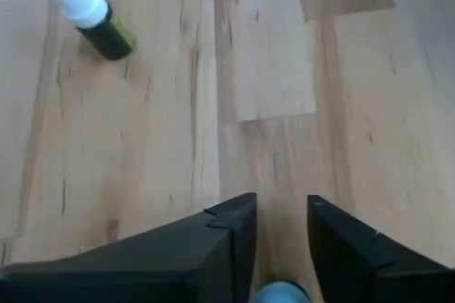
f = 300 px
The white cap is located five inches from the end effector's fingertips.
